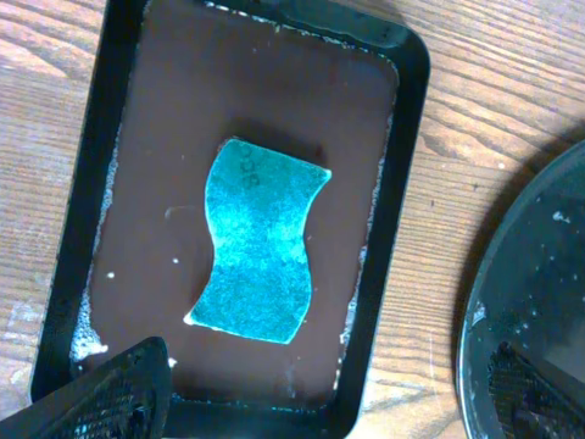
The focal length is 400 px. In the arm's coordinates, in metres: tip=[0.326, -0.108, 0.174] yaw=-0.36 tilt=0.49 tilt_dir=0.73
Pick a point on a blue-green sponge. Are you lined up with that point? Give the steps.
Blue-green sponge: at (261, 237)
Where the gripper would land: (266, 264)
Gap right in the picture ~ -0.004 m
Gap up in the picture ~ 0.018 m
Picture right, in the arm's axes = (cos(yaw), sin(yaw)) = (cos(-0.36), sin(-0.36)) = (0.936, -0.352)
Picture up, in the arm's axes = (-sin(yaw), cos(yaw)) = (0.352, 0.936)
Move = gap right * picture right + gap up * picture up = -0.004 * (0.936, -0.352) + 0.018 * (0.352, 0.936) = (0.003, 0.018) m
New position = tip + move = (0.326, -0.108) + (0.003, 0.018) = (0.329, -0.090) m
Distance to move = sqrt(0.003**2 + 0.018**2) = 0.018 m
Lined up (within 0.02 m)? 0.018 < 0.02, so yes
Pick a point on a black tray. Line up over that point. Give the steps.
Black tray: at (340, 244)
Where the gripper would land: (266, 264)
Gap right in the picture ~ 0.052 m
Gap up in the picture ~ 0.012 m
Picture right, in the arm's axes = (cos(yaw), sin(yaw)) = (cos(-0.36), sin(-0.36)) = (0.936, -0.352)
Picture up, in the arm's axes = (-sin(yaw), cos(yaw)) = (0.352, 0.936)
Move = gap right * picture right + gap up * picture up = 0.052 * (0.936, -0.352) + 0.012 * (0.352, 0.936) = (0.053, -0.007) m
New position = tip + move = (0.326, -0.108) + (0.053, -0.007) = (0.379, -0.115) m
Distance to move = sqrt(0.053**2 + (-0.007)**2) = 0.053 m
Lined up already (within 0.02 m)? 0.053 >= 0.02, so no
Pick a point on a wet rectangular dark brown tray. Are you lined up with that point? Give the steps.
Wet rectangular dark brown tray: at (127, 146)
Where the gripper would land: (266, 264)
Gap right in the picture ~ -0.087 m
Gap up in the picture ~ 0.074 m
Picture right, in the arm's axes = (cos(yaw), sin(yaw)) = (cos(-0.36), sin(-0.36)) = (0.936, -0.352)
Picture up, in the arm's axes = (-sin(yaw), cos(yaw)) = (0.352, 0.936)
Move = gap right * picture right + gap up * picture up = -0.087 * (0.936, -0.352) + 0.074 * (0.352, 0.936) = (-0.055, 0.100) m
New position = tip + move = (0.326, -0.108) + (-0.055, 0.100) = (0.271, -0.008) m
Distance to move = sqrt((-0.055)**2 + 0.100**2) = 0.114 m
Lined up (within 0.02 m)? 0.114 >= 0.02, so no
